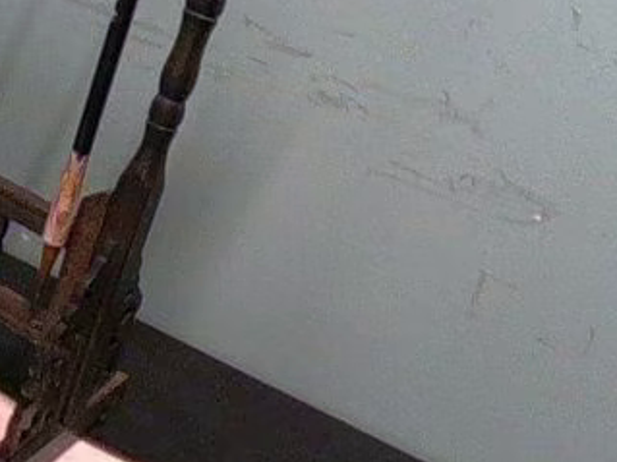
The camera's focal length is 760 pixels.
Say how far the spot at (474,105) is from the spot at (29,238). Use centimeters.
Answer: About 24.3 cm apart.
Estimate the distance from the camera to the spot at (397,157). Use centimeters.
Answer: It's roughly 39.2 cm from the lens.
distance from camera to the spot at (372,445)? Use centimeters.
Answer: About 42.3 cm.
Checking: how far is the spot at (262,72) from my camera right now? Use centimeters.
Answer: Estimated at 39.6 cm.
how far is it the spot at (532,190) to the spot at (294,370)
Use centimeters.
Answer: Close to 16.0 cm.
Distance from camera to the spot at (294,370): does it exceed 30 cm? (Y/N)
Answer: Y.
For this image, determine the depth of the spot at (29,238). Use centimeters.
Answer: About 40.9 cm.
